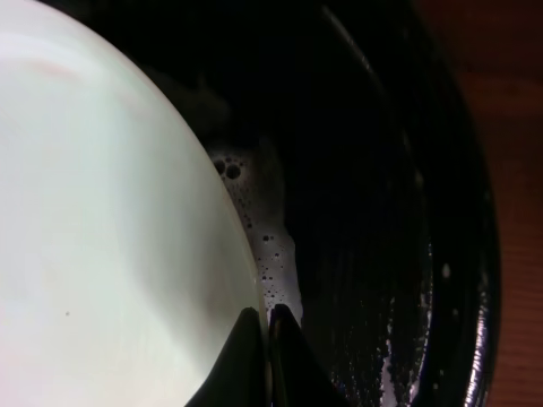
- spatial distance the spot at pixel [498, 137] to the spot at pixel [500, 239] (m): 0.042
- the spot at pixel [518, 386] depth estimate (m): 0.163
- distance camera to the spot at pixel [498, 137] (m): 0.151
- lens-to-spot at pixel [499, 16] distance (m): 0.146
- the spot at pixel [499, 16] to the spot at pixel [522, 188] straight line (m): 0.069
